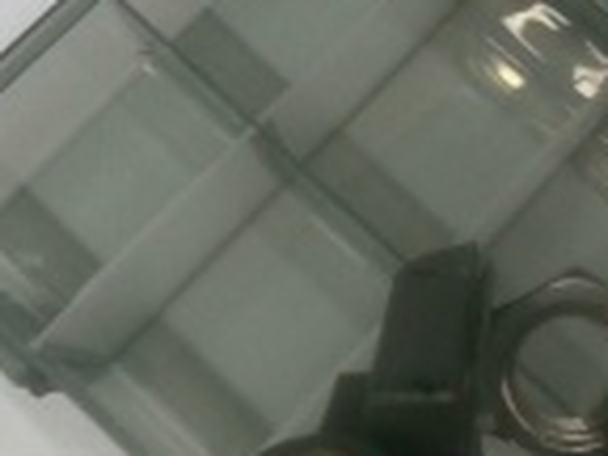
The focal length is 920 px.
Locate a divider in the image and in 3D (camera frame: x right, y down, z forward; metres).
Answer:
[145,251], at (-0.032, 0.005, 0.201)

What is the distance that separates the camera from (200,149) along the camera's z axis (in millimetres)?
239

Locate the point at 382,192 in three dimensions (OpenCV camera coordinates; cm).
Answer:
(2.0, -0.9, 23.0)

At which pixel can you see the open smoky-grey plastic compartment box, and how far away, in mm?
[221, 225], 223 mm

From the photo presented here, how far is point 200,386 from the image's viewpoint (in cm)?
22.8

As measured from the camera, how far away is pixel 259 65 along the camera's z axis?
24.3cm

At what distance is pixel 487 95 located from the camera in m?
0.231

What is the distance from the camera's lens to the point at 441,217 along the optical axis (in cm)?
22.7

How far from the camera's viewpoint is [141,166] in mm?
241

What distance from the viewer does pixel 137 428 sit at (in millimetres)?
229

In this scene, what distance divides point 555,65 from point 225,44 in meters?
0.084

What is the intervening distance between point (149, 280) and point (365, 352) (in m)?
0.051

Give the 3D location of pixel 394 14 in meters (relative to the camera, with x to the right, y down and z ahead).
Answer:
(0.021, -0.048, 0.208)

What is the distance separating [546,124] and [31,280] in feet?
0.434

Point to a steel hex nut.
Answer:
(567, 386)

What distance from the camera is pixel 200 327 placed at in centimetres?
23.0
